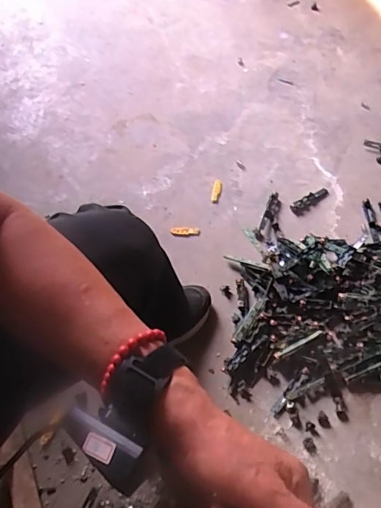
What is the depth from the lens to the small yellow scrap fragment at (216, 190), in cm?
101.9
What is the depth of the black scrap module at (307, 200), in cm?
101.1
